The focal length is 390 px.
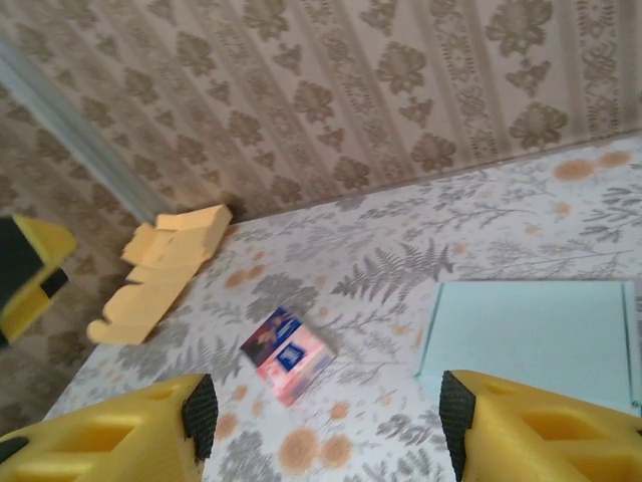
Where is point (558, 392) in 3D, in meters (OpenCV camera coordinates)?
(0.160, 0.103, 0.265)

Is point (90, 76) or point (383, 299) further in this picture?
point (90, 76)

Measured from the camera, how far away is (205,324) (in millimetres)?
595

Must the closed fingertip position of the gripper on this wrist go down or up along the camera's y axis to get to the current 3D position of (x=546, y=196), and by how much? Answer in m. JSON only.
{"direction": "up", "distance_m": 0.087}

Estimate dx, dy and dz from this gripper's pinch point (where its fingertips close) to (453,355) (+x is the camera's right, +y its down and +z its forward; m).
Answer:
(0.106, 0.059, 0.228)

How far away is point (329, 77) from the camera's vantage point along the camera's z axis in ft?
1.81

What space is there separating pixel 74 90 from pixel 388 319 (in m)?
0.70

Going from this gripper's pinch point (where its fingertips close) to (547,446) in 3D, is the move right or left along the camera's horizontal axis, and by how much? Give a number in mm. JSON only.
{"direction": "right", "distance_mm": 32}

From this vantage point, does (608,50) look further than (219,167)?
No

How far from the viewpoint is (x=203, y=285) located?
0.68 meters

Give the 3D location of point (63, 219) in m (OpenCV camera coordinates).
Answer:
(-0.504, -0.041, 0.751)

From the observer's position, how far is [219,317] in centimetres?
59.0

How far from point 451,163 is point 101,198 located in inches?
27.56

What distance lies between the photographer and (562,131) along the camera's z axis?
507mm

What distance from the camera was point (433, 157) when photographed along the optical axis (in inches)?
23.31

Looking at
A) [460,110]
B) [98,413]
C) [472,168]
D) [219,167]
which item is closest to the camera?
[98,413]

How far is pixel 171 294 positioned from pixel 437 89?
54.5 cm

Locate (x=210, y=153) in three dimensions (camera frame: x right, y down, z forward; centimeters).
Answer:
(-21.3, -16.3, 73.1)

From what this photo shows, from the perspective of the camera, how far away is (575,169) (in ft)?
1.50

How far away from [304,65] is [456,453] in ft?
1.82

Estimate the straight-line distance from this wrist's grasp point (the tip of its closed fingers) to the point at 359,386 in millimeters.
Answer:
321

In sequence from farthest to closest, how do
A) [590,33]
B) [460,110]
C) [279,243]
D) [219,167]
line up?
[219,167], [279,243], [460,110], [590,33]

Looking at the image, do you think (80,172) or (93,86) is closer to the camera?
(93,86)

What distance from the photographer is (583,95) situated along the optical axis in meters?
0.47

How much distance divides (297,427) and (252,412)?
0.217 ft

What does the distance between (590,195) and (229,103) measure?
1.716 feet

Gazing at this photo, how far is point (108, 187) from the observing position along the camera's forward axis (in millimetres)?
831
